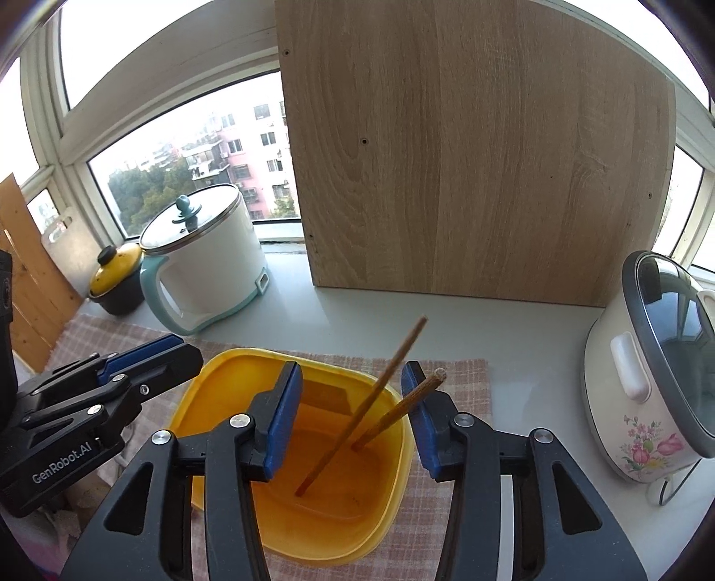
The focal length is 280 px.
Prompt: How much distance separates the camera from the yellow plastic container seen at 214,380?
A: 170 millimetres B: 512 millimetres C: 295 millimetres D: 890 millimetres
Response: A

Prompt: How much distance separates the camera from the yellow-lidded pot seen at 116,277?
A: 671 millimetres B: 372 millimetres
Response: B

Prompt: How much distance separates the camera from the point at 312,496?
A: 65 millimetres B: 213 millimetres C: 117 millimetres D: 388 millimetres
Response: B

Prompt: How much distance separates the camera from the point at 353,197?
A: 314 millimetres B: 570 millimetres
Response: A

